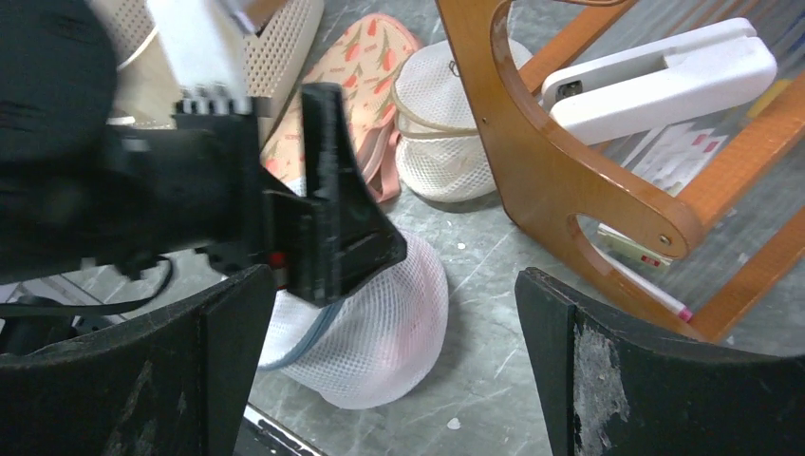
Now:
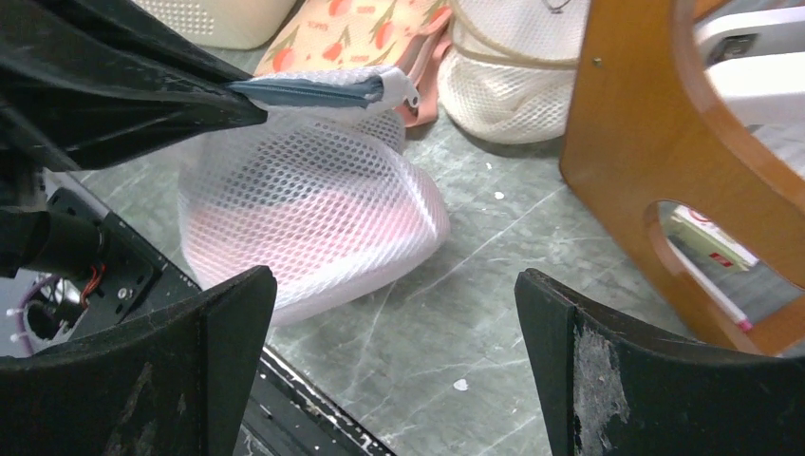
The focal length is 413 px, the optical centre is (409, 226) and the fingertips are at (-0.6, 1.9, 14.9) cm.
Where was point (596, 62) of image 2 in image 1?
[484, 120]
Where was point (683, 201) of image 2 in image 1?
[581, 211]
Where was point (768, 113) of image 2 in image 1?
[600, 132]
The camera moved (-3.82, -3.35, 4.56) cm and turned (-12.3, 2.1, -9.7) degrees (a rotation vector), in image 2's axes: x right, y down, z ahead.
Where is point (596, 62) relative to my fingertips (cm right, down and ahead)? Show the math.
In image 1: (484, 120)
Lens distortion: small
Without the rotation = (484, 120) rotated by (12.3, -2.1, 9.7) degrees = (500, 34)
Disparity in x = 500 - 596 = -96 px
Pixels from centre = 500 - 409 = 91 px
Depth = (focal length * move right - pixels from centre * move ahead) / disparity = (413 * (-3.82) - 91 * 4.56) / (-96) = (-1577.66 - 414.96) / (-96) = -1992.62 / (-96) = 20.8 cm
Right of the camera = (x - centre x) * depth / focal length = (596 - 409) * 20.8 / 413 = 9.4 cm
Down from the camera = (y - centre y) * depth / focal length = (62 - 226) * 20.8 / 413 = -8.3 cm
Offset = (right, down, depth) - fingertips = (9.4, -8.3, 20.8) - (-0.6, 1.9, 14.9) = (10.0, -10.2, 5.9) cm
Would closing now pinch that exact spot? no
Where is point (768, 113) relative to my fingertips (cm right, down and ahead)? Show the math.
In image 1: (600, 132)
Lens distortion: small
Without the rotation = (600, 132) rotated by (12.3, -2.1, 9.7) degrees = (615, 71)
Disparity in x = 615 - 768 = -153 px
Pixels from centre = 615 - 409 = 206 px
Depth = (focal length * move right - pixels from centre * move ahead) / disparity = (413 * (-3.82) - 206 * 4.56) / (-153) = (-1577.66 - 939.36) / (-153) = -2517.02 / (-153) = 16.5 cm
Right of the camera ~ 14.5 cm
Down from the camera ~ -4.6 cm
Offset = (right, down, depth) - fingertips = (14.5, -4.6, 16.5) - (-0.6, 1.9, 14.9) = (15.1, -6.5, 1.6) cm
Would closing now pinch that exact spot? no
